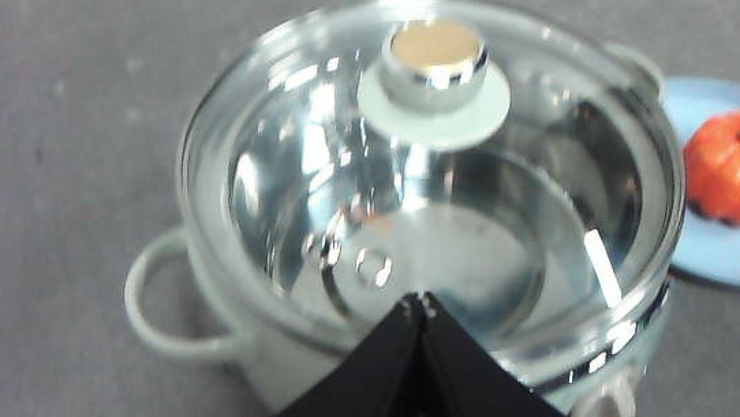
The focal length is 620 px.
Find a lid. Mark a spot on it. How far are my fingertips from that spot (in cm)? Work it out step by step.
Where the fingertips would meet: at (418, 313), depth ≈ 13.3 cm
Lid: at (397, 145), depth ≈ 26.5 cm
Ahead = object depth - fingertip depth = 26.5 - 13.3 = 13.2 cm
Right of the fingertips ≈ -0.9 cm
Down from the fingertips ≈ -4.5 cm
Straight-line distance = √(ahead² + right² + down²) = √(13.2² + (-0.9)² + (-4.5)²) = 14.0 cm
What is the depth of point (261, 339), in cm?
25.9
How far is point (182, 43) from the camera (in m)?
0.585
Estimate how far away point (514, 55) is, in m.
0.360
